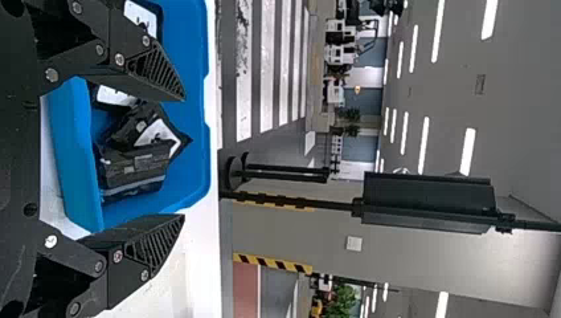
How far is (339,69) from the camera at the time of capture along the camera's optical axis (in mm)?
9747

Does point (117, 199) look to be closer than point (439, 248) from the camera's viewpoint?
Yes

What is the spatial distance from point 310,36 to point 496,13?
148.42 inches

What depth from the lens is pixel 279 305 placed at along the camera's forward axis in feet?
16.645

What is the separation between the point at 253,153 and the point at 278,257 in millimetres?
1194

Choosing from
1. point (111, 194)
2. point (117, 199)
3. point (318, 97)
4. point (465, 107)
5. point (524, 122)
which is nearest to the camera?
point (111, 194)

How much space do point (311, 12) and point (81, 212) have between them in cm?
681.8

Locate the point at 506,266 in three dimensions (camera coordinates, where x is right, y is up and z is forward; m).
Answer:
(1.799, -0.871, 2.264)

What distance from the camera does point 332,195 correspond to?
2739 millimetres

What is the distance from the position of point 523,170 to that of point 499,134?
637 millimetres

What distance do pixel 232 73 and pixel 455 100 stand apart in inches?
150.50

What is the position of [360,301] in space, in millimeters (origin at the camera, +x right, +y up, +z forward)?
(2527, -4552, 9027)

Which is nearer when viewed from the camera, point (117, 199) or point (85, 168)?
point (85, 168)

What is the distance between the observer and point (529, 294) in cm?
225.7

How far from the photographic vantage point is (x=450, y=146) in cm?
458.6

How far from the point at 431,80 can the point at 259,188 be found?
16.157ft

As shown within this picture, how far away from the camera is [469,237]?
229.5cm

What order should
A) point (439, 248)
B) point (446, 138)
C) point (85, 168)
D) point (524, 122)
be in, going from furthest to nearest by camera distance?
point (446, 138), point (524, 122), point (439, 248), point (85, 168)

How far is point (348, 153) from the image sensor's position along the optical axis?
10.765 meters

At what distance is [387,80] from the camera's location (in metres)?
9.681

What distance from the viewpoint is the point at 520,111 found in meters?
2.845

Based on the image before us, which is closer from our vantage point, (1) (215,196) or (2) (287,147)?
(1) (215,196)

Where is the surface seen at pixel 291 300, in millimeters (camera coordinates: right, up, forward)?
(234, -3050, 6116)
